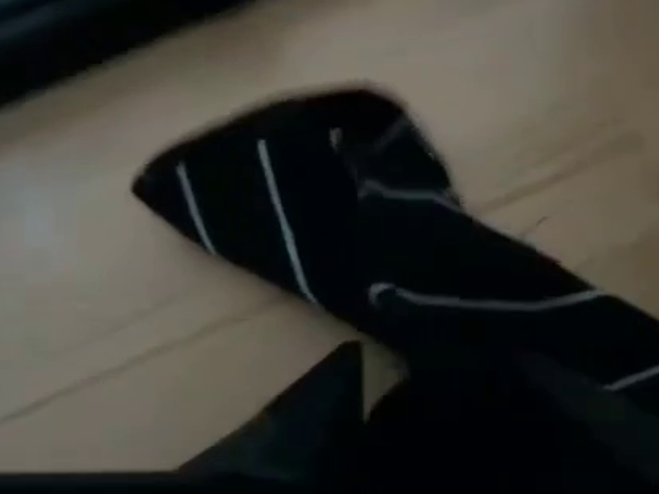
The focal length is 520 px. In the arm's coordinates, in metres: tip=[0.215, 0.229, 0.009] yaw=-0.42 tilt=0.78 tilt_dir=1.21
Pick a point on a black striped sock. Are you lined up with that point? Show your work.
Black striped sock: pixel (415, 290)
Spot straight below the gripper: (434, 371)
Error right in the picture ≈ -0.004 m
Error up in the picture ≈ 0.018 m
Picture right, in the arm's axes = (cos(yaw), sin(yaw)) = (cos(-0.42), sin(-0.42)) = (0.913, -0.408)
Picture up, in the arm's axes = (-sin(yaw), cos(yaw)) = (0.408, 0.913)
Move = error right × picture right + error up × picture up = -0.004 × (0.913, -0.408) + 0.018 × (0.408, 0.913) = (0.004, 0.018) m
Target = tip + move = (0.215, 0.229) + (0.004, 0.018) = (0.219, 0.247) m
Length of the move = √(0.004² + 0.018²) = 0.018 m
Lined up (within 0.02 m)? 0.018 < 0.02, so yes
